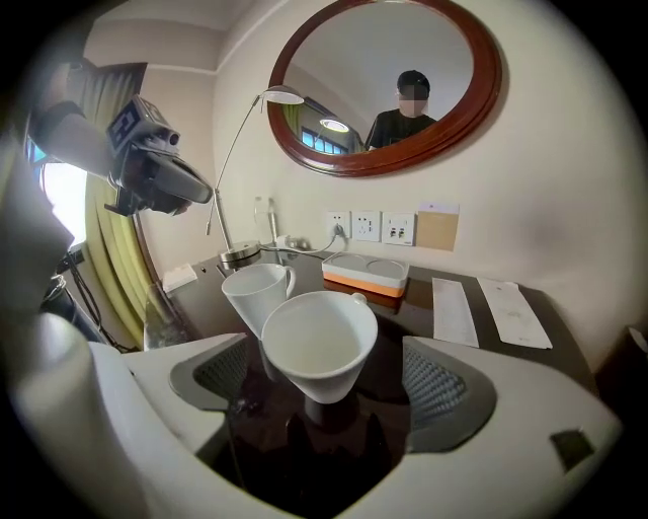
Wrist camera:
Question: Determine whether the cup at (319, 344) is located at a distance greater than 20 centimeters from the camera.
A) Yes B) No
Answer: B

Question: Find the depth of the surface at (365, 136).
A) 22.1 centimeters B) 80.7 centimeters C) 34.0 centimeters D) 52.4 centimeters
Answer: C

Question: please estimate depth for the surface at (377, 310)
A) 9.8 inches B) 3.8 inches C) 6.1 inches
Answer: A

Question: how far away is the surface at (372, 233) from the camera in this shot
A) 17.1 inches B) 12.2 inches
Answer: A

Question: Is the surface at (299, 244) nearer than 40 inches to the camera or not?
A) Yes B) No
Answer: A

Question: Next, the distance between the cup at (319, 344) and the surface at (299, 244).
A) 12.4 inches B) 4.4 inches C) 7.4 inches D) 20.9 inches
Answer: D

